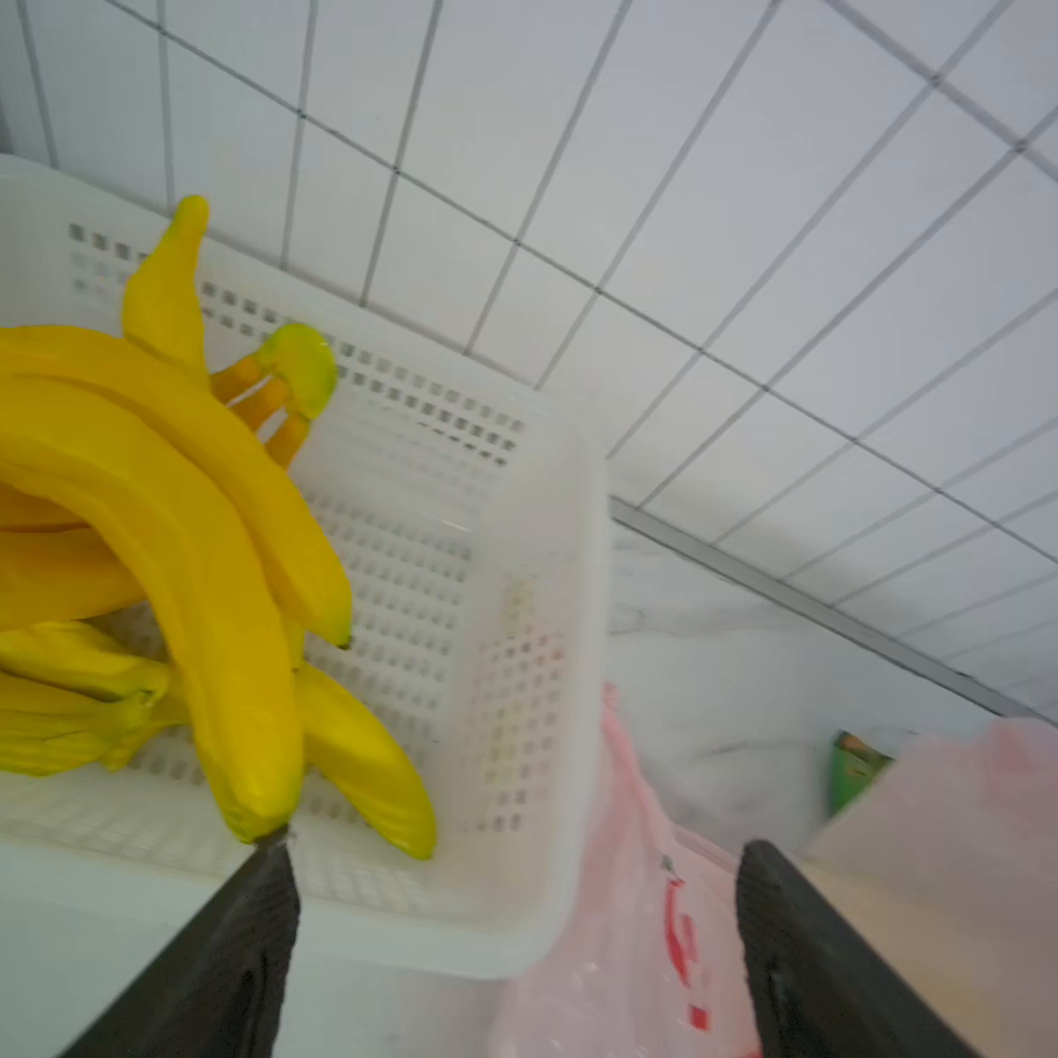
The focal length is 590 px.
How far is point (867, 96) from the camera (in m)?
0.272
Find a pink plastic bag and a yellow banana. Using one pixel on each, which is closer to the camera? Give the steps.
Pink plastic bag: at (661, 909), depth ≈ 34.2 cm
Yellow banana: at (161, 306), depth ≈ 25.7 cm
Compare the depths: 25.7 < 34.2
Closer to the camera: yellow banana
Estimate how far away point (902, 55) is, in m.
0.259
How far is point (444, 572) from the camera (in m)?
0.380
